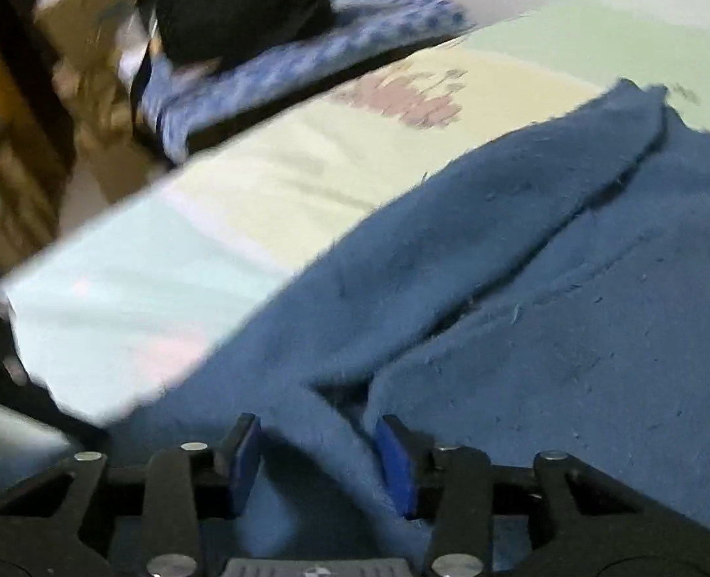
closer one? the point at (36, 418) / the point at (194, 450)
The point at (194, 450)
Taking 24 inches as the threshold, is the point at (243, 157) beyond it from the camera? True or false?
False
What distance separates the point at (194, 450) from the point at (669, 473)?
6.1 inches
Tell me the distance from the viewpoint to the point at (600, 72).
14.7 inches
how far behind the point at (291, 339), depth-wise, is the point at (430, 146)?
4.9 inches
